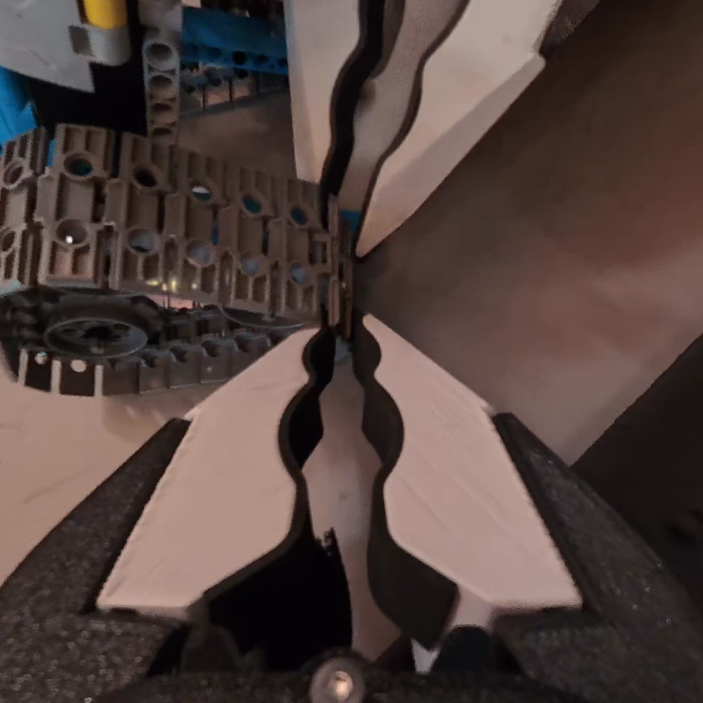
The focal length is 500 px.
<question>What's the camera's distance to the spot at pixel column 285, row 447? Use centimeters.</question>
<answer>I'd estimate 8.7 centimeters.</answer>
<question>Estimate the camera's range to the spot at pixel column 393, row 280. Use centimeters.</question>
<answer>17.4 centimeters.</answer>
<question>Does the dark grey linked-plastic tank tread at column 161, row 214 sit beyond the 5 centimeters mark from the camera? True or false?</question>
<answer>True.</answer>
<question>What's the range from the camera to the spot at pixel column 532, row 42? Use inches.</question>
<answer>It's 4.3 inches away.</answer>
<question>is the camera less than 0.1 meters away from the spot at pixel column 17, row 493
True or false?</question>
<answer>False.</answer>
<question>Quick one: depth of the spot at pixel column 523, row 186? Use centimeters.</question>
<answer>I'd estimate 17.4 centimeters.</answer>
